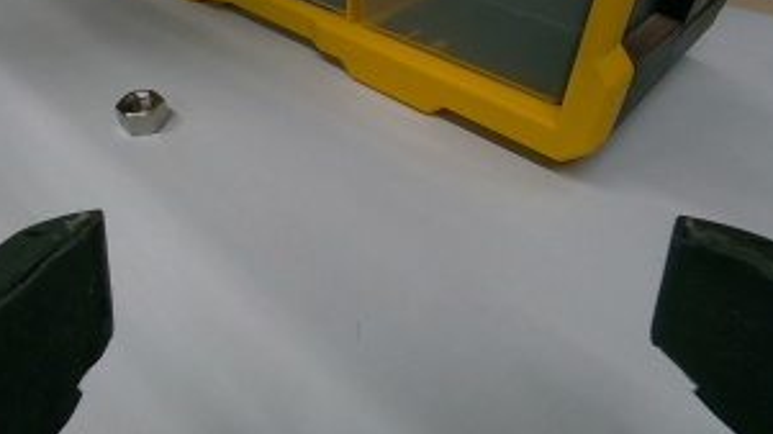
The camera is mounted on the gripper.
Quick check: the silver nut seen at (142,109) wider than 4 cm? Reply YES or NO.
NO.
